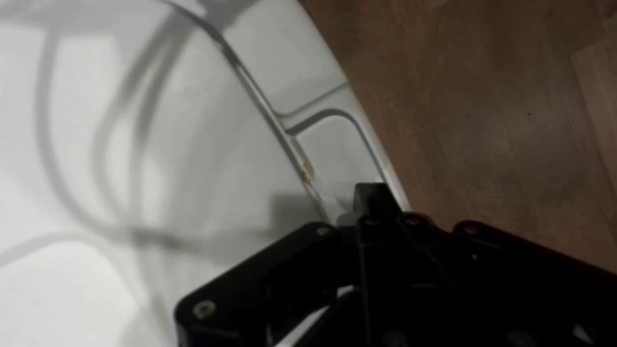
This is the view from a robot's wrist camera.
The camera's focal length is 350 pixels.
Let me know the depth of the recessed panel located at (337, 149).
183 millimeters.
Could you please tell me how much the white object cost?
I'm sorry, but the photo doesn't show what the white object cost.
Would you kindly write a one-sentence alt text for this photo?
A black gripper reaches in over the rim of a smooth white object with raised and recessed sections, beside a brown wood-look surface.
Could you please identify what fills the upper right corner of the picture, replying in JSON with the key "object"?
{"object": "brown wood-look floor"}
